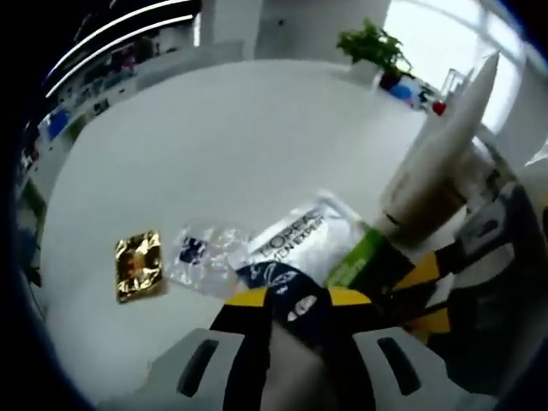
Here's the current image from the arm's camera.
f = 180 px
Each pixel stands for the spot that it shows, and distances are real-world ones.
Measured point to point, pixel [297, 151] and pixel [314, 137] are 0.050 m apart.
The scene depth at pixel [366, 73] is 0.643 m.
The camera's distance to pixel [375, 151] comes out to 0.258 m.
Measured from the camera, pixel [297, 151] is 0.228 m away.
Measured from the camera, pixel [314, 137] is 0.255 m away.
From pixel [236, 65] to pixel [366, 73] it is 0.641 m.
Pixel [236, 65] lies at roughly 0.654 m from the camera.
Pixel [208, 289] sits 0.118 m from the camera.
